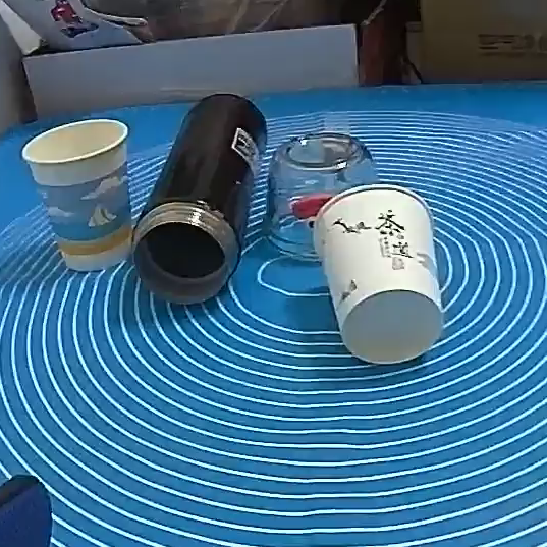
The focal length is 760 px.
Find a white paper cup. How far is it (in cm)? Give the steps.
Location: (373, 233)
Opposite edges: (366, 185), (392, 364)
Size in pixels = √((392 - 366)² + (364 - 185)²) = 181 px
Actual size ≈ 10.2 cm
Depth = focal length · actual size / size in pixels = 760 · 10.2 / 181 = 42.8 cm
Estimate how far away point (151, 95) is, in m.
0.789
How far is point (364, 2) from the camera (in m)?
0.828
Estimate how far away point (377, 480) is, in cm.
33.2
